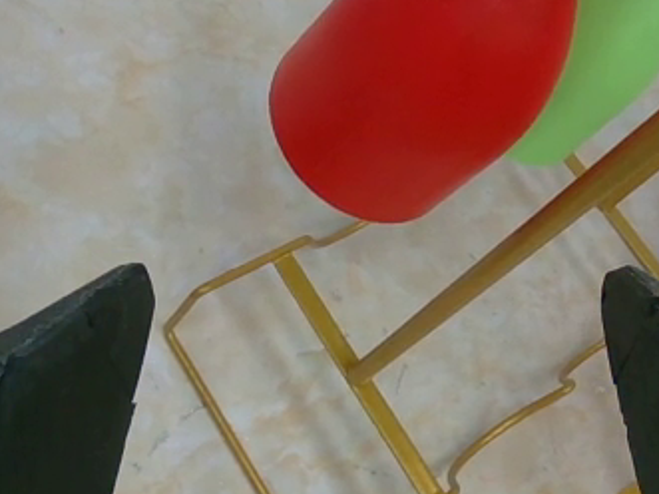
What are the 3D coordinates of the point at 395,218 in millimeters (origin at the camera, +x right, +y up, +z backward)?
(24, 11, -280)

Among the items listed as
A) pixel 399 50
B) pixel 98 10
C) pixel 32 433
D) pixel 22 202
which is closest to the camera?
pixel 32 433

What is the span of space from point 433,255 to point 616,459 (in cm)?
17.1

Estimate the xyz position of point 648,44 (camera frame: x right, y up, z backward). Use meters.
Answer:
(0.116, 0.073, -0.272)

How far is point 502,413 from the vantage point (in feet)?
1.545

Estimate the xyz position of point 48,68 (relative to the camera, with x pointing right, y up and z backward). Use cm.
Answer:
(-16.2, 10.4, -45.2)

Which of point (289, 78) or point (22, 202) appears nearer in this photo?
point (289, 78)

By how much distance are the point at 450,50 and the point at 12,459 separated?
0.526 ft

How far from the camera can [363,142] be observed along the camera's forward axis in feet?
0.809

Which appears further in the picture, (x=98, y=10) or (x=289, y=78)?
(x=98, y=10)

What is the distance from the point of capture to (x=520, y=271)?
1.716 feet

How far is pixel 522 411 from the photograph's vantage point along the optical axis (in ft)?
1.547

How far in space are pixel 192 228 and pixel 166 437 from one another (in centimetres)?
11.6

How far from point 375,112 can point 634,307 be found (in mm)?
125

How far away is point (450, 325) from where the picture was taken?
48.4 cm

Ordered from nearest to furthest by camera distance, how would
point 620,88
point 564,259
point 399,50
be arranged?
point 399,50
point 620,88
point 564,259

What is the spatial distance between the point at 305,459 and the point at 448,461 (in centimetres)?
8.6

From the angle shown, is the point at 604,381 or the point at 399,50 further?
the point at 604,381

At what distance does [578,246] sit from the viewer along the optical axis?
55.4 cm

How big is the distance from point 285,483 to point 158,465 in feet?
0.212

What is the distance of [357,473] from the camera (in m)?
0.423

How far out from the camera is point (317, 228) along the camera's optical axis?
476mm

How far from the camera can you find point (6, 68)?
1.450 ft
